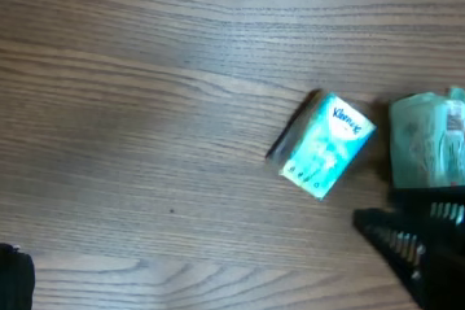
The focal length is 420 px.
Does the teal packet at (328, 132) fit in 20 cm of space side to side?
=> yep
